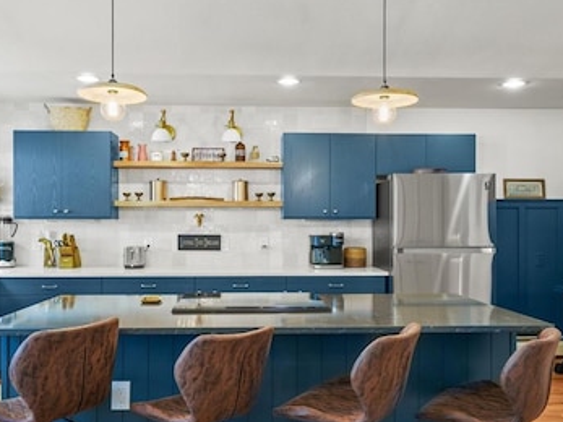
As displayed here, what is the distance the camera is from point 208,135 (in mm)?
5146

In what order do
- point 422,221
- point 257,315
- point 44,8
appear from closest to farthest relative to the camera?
1. point 257,315
2. point 44,8
3. point 422,221

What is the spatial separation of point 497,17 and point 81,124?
351cm

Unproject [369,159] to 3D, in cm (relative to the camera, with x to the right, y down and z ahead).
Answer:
(81, -47, 499)

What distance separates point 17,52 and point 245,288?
2.56 metres

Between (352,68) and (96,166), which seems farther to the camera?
(96,166)

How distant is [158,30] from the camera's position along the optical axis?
12.0 feet

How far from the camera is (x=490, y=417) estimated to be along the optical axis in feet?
6.67

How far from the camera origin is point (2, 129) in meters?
5.00

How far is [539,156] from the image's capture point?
215 inches

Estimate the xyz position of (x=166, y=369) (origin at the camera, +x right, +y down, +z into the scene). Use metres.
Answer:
(-0.51, 0.70, 2.35)

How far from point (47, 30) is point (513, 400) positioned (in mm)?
3530

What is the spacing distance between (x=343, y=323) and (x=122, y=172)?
3480 millimetres

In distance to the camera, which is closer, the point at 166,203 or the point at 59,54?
the point at 59,54

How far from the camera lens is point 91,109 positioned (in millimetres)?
4931

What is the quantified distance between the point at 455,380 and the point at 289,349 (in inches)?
30.0

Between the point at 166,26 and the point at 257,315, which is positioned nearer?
the point at 257,315

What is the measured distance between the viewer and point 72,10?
348cm

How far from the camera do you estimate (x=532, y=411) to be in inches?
79.5

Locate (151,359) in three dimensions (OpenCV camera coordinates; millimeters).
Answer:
(-579, 661, 2345)

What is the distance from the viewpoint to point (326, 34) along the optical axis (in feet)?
12.3

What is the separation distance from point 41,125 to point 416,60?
3.45 metres

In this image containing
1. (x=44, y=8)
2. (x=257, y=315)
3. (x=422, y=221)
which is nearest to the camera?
(x=257, y=315)
